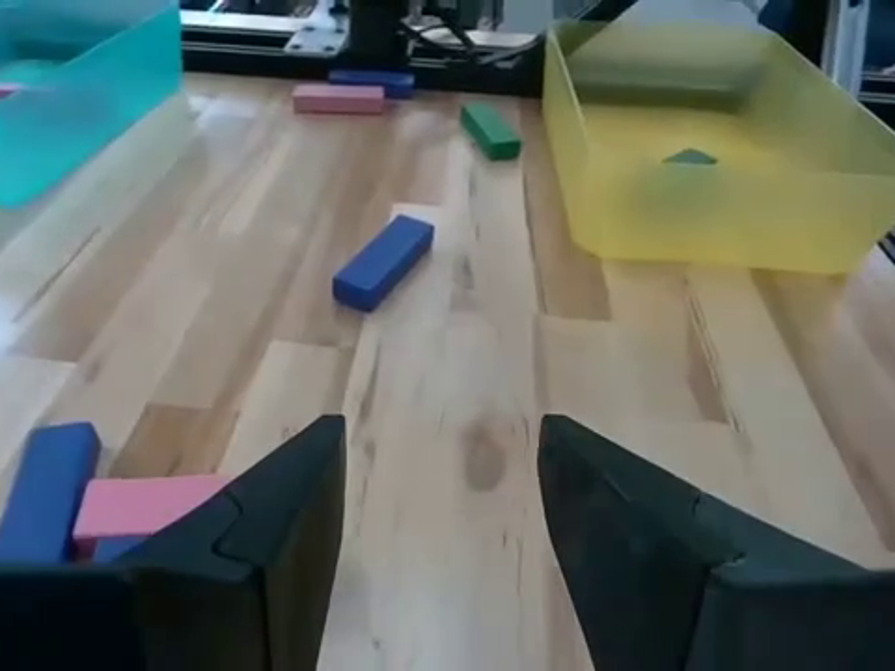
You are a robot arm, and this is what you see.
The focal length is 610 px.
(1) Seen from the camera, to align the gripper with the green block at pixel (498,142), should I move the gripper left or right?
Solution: right
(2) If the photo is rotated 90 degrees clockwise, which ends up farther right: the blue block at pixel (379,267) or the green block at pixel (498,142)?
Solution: the green block
